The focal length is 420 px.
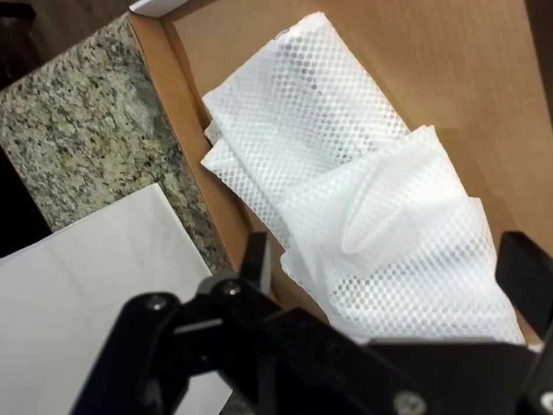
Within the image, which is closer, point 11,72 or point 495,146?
point 495,146

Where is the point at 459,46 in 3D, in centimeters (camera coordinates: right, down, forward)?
(14.0, -12.3, 31.4)

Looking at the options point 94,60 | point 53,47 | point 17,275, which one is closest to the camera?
point 17,275

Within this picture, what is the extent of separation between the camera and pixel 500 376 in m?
0.083

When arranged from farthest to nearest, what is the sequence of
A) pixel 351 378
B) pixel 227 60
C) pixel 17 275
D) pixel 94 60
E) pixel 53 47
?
pixel 53 47
pixel 94 60
pixel 227 60
pixel 17 275
pixel 351 378

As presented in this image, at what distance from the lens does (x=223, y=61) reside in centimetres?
38.8

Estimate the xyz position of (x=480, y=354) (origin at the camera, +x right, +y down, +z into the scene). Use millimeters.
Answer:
(45, 32, 89)

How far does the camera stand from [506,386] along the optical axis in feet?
0.262

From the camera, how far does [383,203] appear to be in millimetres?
323

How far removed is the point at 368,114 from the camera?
33.7 cm

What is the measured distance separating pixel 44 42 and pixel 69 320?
1.513 meters

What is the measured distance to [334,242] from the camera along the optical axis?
1.095ft

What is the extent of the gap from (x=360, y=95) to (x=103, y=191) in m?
0.324

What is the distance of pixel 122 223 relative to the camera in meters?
0.410

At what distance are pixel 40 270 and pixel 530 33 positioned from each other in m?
0.405

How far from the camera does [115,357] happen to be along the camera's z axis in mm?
92

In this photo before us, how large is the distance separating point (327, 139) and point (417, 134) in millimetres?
74

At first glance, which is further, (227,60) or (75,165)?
(75,165)

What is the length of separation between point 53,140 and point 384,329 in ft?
1.373

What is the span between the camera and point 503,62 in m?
0.307

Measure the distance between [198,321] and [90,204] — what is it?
454mm

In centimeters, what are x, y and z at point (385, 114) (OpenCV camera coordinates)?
(8.9, -7.6, 33.7)

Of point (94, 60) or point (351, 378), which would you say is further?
point (94, 60)
